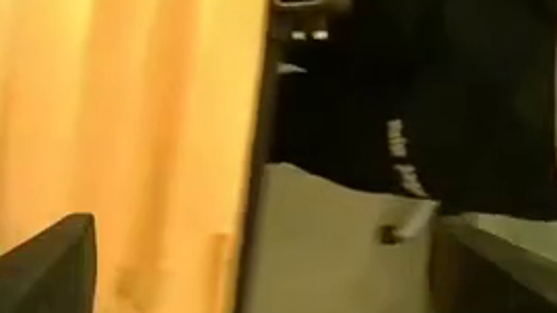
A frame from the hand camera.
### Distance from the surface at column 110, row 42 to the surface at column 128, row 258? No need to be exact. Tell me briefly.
Estimated: 13 cm.

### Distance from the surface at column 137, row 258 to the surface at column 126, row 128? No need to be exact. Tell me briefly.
Estimated: 8 cm.

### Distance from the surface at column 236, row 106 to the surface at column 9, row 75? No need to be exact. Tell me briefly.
Estimated: 17 cm.

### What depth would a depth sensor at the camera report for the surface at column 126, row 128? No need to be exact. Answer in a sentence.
It's about 40 cm away.

